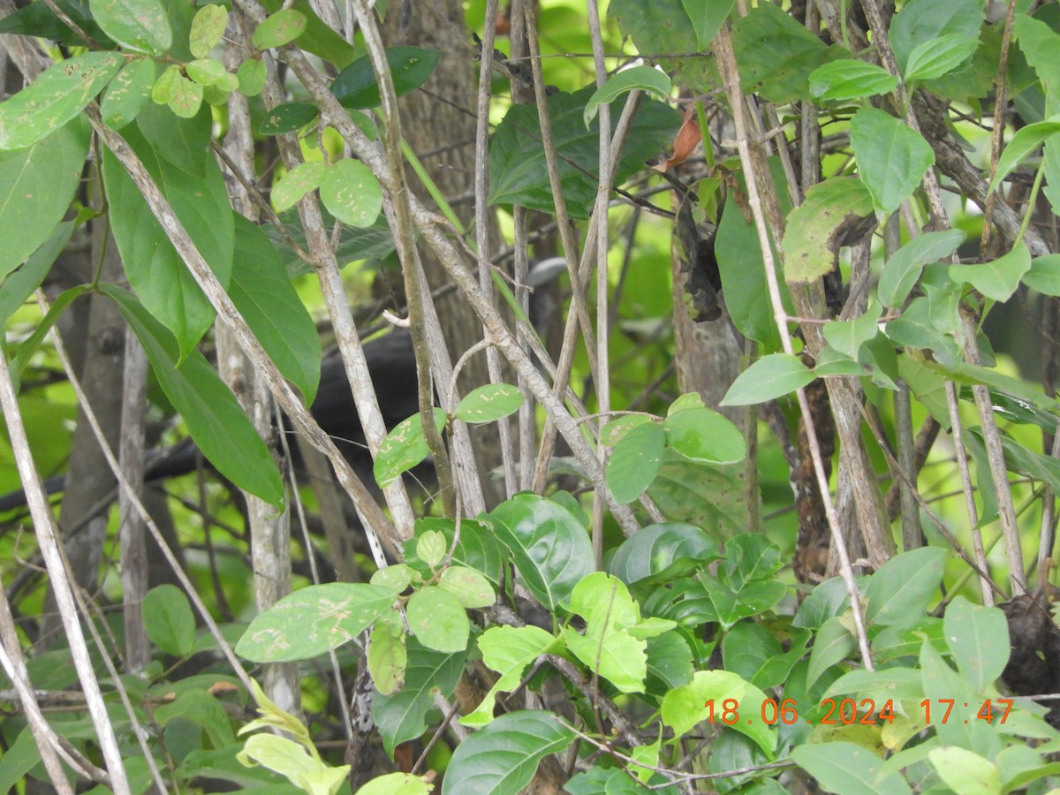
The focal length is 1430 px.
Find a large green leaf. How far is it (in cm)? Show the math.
Location: (158, 249)
Endpoints: (137, 131), (194, 344)
Size in the image = √((194 − 137)² + (344 − 131)²) = 220 px
Actual size ≈ 14.1 cm
Depth = focal length × actual size / size in the image = 1430 × 14.1 / 220 = 91.7 cm
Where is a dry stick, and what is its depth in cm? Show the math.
Location: (783, 321)
Endpoints: (724, 25), (867, 666)
Size in the image = √((867 − 724)² + (666 − 25)²) = 657 px
Actual size ≈ 38.3 cm
Depth = focal length × actual size / size in the image = 1430 × 38.3 / 657 = 83.4 cm
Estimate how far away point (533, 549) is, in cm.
88.0
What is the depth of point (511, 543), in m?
0.880
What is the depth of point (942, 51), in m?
0.825
